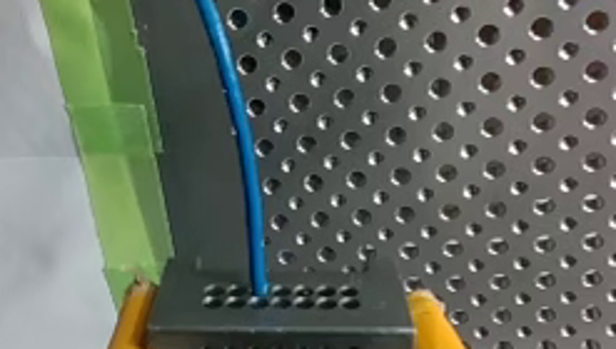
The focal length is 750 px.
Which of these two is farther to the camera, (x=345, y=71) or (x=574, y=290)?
(x=574, y=290)

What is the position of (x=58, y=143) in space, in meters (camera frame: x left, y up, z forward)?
(0.120, 0.015, 0.358)

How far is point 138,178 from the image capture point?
35.9 centimetres

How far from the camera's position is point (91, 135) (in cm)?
35.2

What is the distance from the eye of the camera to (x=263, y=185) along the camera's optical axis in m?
0.351

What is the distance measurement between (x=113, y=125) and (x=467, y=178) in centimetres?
16.3

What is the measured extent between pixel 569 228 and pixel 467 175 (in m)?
0.052

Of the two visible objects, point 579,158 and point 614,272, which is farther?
point 614,272

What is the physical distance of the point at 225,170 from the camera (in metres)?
0.350

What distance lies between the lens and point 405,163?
33.4cm

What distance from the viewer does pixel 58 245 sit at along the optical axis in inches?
15.25

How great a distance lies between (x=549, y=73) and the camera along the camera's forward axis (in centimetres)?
31.0

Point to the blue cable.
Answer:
(223, 58)

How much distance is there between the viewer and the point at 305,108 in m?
0.331

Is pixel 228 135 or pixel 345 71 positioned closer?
pixel 345 71

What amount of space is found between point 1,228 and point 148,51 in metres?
0.139

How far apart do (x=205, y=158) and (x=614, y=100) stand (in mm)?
176

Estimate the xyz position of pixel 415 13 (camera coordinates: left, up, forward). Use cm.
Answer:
(-4.2, 6.4, 30.4)

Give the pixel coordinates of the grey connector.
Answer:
[278,315]
